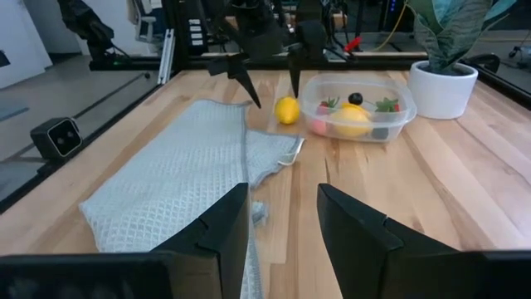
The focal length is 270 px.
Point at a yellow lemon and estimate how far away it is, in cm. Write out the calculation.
Location: (286, 106)
Endpoints: (287, 96), (287, 124)
Size in the image = 124 - 96 = 28 px
Actual size: about 4.6 cm
Depth = focal length * actual size / size in the image = 270 * 4.6 / 28 = 44.4 cm
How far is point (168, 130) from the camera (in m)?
0.429
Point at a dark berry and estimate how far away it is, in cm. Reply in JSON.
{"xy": [358, 96], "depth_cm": 46.0}
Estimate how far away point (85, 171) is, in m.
0.357
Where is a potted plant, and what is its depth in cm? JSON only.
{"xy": [452, 21], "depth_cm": 37.2}
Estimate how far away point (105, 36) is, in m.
0.771
